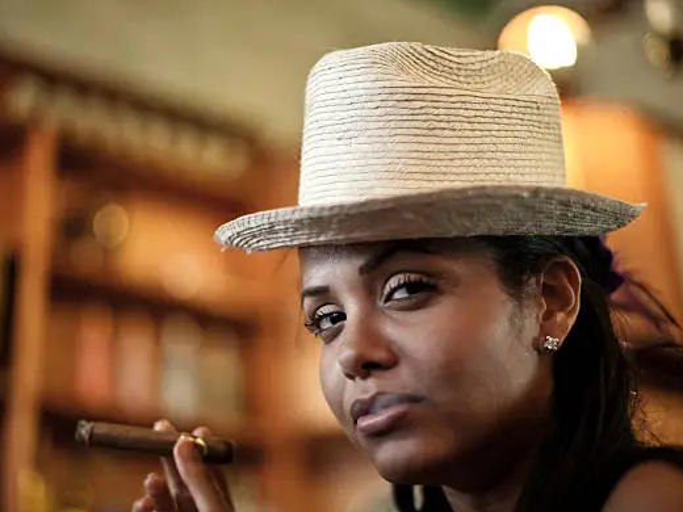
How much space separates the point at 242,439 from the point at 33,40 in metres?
1.54

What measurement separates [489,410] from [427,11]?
13.6 ft

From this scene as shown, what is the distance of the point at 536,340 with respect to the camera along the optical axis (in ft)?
3.63

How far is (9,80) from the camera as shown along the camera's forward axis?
10.2 ft

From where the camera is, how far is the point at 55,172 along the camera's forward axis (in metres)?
3.03

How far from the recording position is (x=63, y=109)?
10.8 feet

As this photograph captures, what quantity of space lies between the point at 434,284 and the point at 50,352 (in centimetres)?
211

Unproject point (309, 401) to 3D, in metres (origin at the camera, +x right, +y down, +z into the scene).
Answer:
(-0.11, 0.49, 3.33)

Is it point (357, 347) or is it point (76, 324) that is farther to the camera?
point (76, 324)

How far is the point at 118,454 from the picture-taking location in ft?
10.1

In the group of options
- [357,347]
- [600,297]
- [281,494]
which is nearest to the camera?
[357,347]

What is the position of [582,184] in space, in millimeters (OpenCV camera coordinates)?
(776, -231, 3229)

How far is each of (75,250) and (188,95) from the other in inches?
37.9

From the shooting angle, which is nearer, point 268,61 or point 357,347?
point 357,347

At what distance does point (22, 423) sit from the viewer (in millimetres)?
2596

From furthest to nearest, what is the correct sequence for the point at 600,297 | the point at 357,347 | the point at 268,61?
the point at 268,61
the point at 600,297
the point at 357,347

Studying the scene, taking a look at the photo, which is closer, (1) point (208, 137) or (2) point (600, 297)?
(2) point (600, 297)

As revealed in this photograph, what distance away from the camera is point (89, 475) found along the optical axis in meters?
2.97

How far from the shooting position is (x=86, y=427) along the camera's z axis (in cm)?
124

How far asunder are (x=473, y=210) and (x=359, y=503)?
2.45 meters

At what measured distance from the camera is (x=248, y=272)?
3.62 m

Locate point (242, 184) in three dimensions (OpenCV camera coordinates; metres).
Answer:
(-0.35, -0.25, 3.53)

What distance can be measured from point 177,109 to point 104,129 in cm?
26
